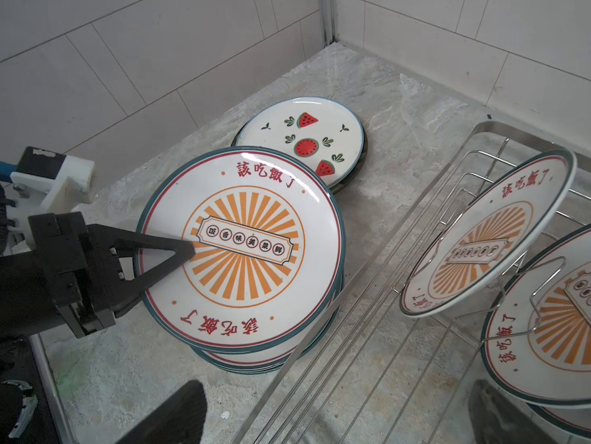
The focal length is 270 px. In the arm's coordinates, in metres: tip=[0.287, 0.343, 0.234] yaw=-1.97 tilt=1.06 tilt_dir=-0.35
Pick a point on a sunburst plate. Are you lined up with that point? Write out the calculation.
Sunburst plate: at (246, 290)
Where the gripper would land if lowered straight down: (346, 421)
Offset right in the image: about -0.094 m
Offset up in the image: about 0.102 m
Image right, in the arm's axes = (cos(yaw), sin(yaw)) = (cos(-1.97), sin(-1.97)) = (-0.389, -0.921)
Image up, in the arm's axes = (-sin(yaw), cos(yaw)) = (0.921, -0.389)
Move = offset right * image right + offset up * image up = -0.094 * (-0.389, -0.921) + 0.102 * (0.921, -0.389) = (0.131, 0.047) m
Goal = tip + move = (0.287, 0.343) + (0.131, 0.047) = (0.418, 0.390) m
Length of the move = sqrt(0.131^2 + 0.047^2) = 0.139 m
Lined up (within 0.02 m)? 0.139 >= 0.02, so no
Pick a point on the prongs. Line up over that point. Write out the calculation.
Prongs: at (543, 282)
Where the gripper would land if lowered straight down: (346, 421)
Offset right in the image: about 0.200 m
Offset up in the image: about 0.103 m
Image right, in the arm's axes = (cos(yaw), sin(yaw)) = (cos(-1.97), sin(-1.97)) = (-0.389, -0.921)
Image up, in the arm's axes = (-sin(yaw), cos(yaw)) = (0.921, -0.389)
Move = offset right * image right + offset up * image up = 0.200 * (-0.389, -0.921) + 0.103 * (0.921, -0.389) = (0.017, -0.224) m
Goal = tip + move = (0.287, 0.343) + (0.017, -0.224) = (0.304, 0.119) m
Length of the move = sqrt(0.017^2 + (-0.224)^2) = 0.225 m
Lined up before moving (within 0.02 m)? 0.225 >= 0.02, so no
